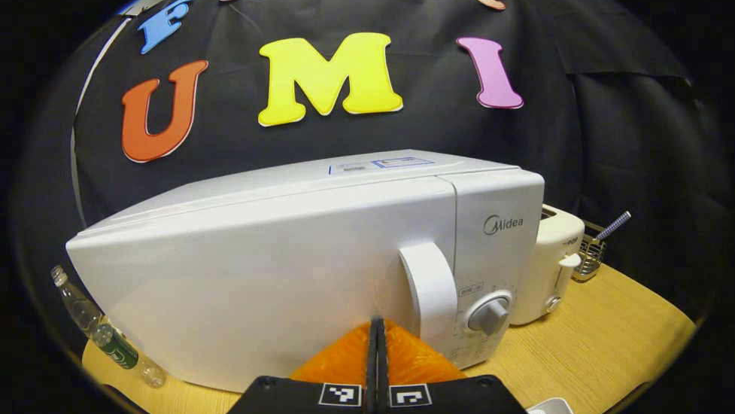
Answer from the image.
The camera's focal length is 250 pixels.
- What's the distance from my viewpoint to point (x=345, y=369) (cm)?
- 8.2 cm
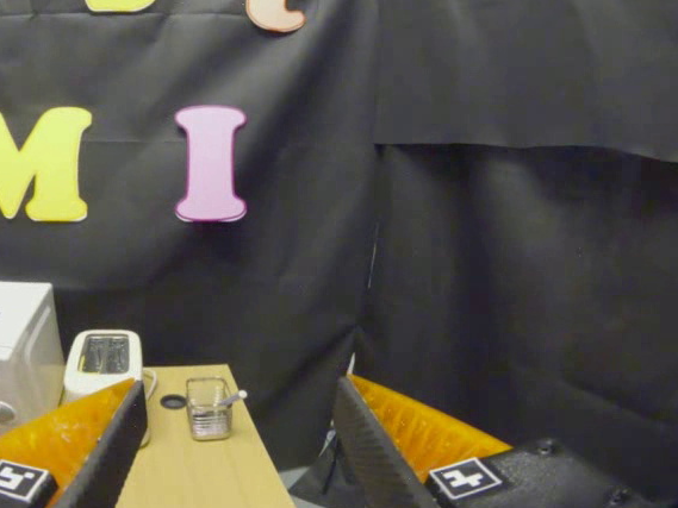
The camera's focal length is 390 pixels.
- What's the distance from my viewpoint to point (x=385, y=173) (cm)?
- 109.4 cm
